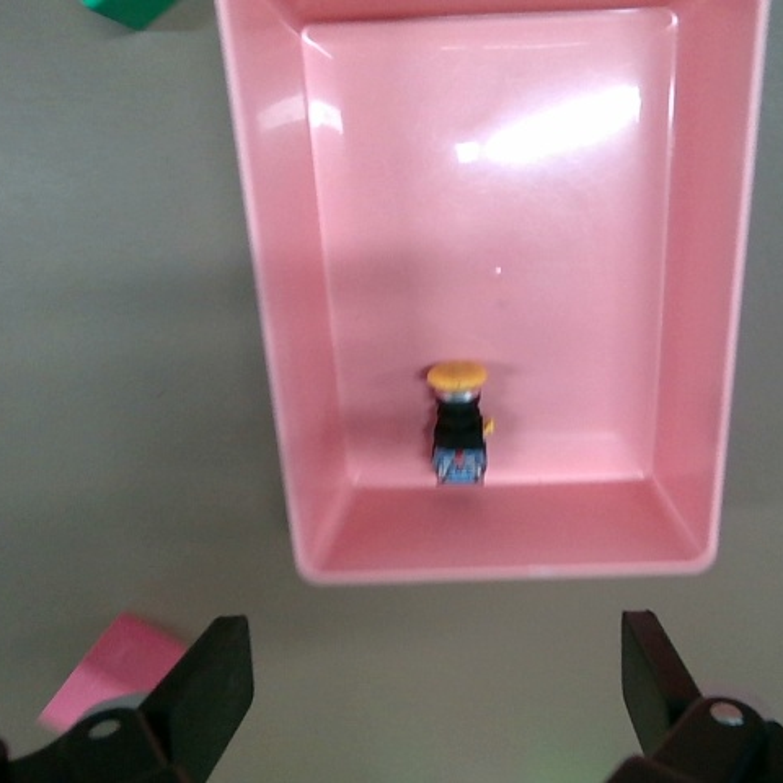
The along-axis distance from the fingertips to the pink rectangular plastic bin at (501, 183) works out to 0.243 meters.
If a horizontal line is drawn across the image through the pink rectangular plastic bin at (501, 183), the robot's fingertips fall below it.
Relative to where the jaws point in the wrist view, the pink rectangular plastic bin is 0.162 meters up.
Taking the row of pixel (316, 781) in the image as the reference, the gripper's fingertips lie above it.
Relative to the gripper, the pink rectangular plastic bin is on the right.
